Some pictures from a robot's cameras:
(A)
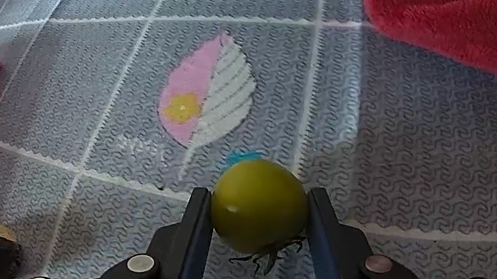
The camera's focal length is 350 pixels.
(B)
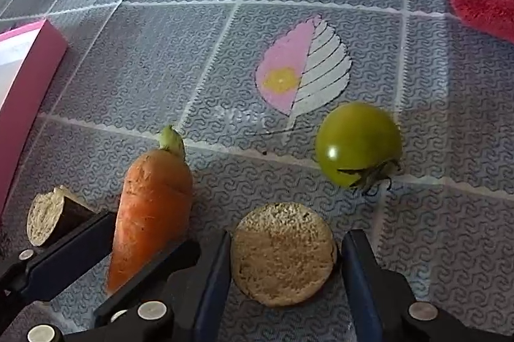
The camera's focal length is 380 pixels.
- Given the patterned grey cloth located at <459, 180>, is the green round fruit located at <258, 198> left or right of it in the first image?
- left
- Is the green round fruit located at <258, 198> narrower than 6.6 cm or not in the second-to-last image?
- yes
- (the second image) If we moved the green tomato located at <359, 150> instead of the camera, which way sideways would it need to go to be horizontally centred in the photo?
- left
